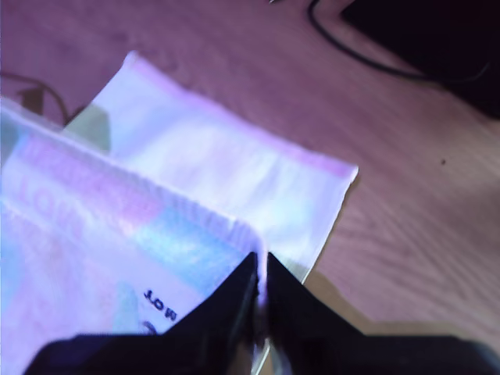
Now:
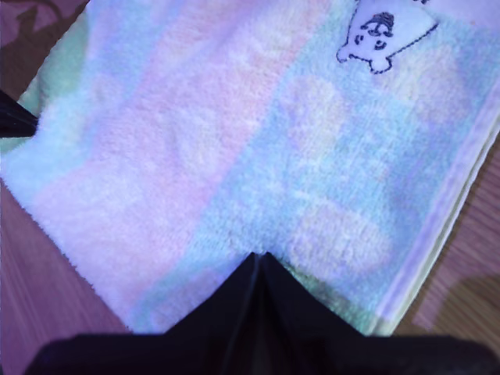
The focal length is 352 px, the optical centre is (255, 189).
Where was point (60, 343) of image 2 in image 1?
on the gripper
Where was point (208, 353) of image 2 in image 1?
on the gripper
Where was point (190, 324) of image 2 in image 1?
on the gripper
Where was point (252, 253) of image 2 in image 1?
on the gripper
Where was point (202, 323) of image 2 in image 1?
on the gripper
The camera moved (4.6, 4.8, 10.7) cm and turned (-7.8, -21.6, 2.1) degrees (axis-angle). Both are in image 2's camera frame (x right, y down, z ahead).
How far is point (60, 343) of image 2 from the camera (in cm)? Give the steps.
In image 1: it moves with the camera, so can't triangulate
Depth ≈ 5.6 cm
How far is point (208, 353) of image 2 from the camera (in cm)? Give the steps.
In image 1: it moves with the camera, so can't triangulate
Depth ≈ 5.5 cm
